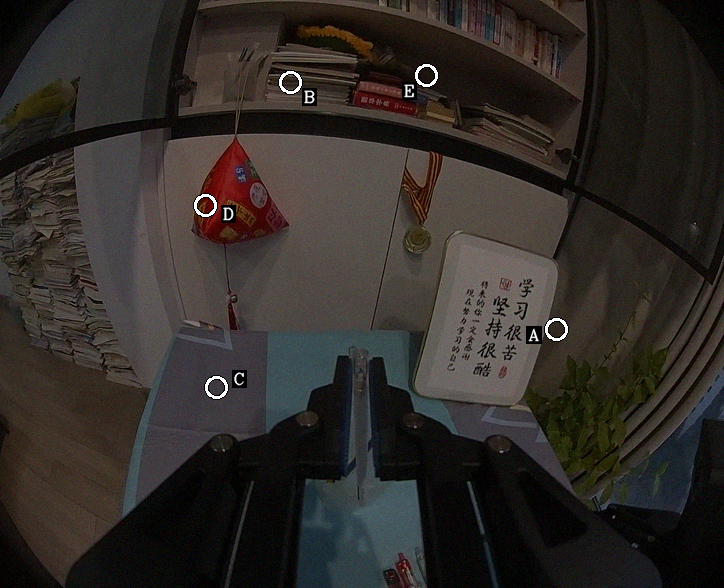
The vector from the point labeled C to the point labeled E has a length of 0.899 meters.
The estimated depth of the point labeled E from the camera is 0.602 meters.
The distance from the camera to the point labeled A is 0.769 meters.
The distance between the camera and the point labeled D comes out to 0.380 meters.
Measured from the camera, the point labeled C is 0.334 meters away.
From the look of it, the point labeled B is 0.438 meters from the camera.
